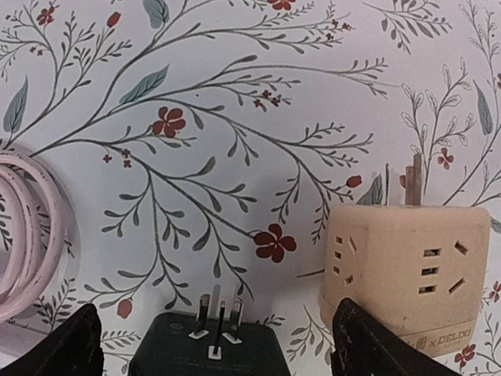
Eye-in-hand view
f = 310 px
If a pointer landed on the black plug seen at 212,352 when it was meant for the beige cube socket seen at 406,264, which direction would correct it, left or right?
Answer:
Right.
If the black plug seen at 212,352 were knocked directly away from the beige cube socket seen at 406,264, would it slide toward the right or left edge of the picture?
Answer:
Left.
